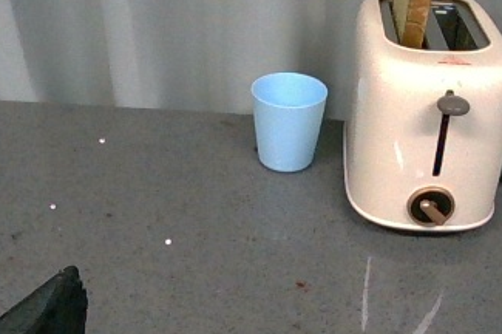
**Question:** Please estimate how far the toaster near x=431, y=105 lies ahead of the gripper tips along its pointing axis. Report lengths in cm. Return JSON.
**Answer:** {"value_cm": 36.1}

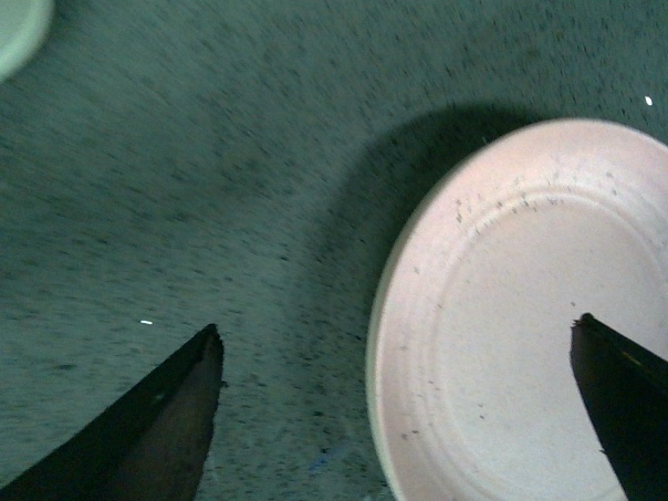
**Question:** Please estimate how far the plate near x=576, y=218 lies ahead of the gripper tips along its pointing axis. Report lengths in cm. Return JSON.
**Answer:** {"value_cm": 12.9}

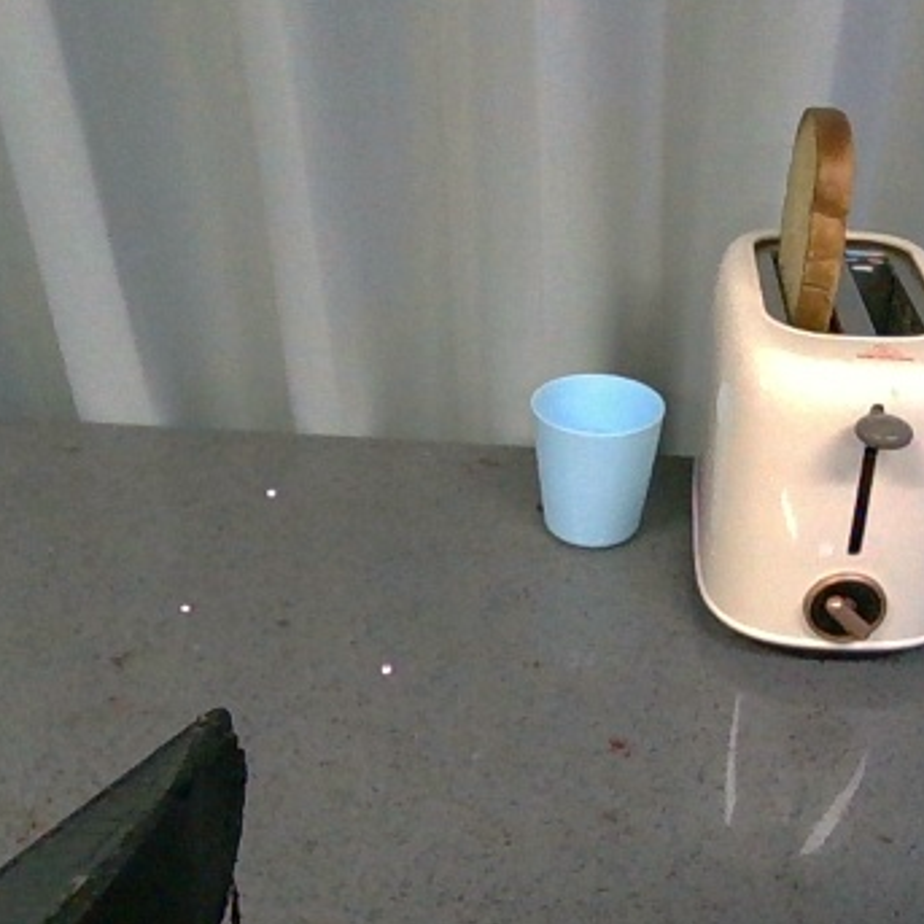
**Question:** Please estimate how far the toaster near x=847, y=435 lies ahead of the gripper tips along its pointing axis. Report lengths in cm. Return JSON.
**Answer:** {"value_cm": 35.9}

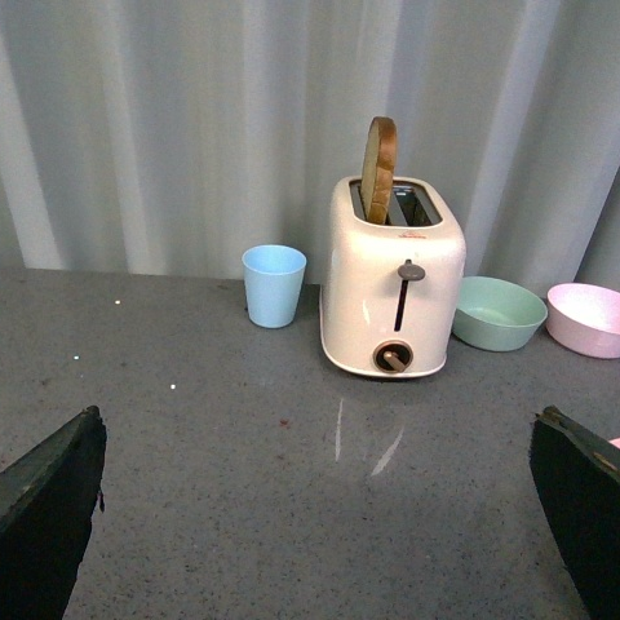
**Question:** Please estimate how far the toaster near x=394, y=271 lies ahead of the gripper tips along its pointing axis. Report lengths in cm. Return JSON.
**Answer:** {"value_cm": 35.9}

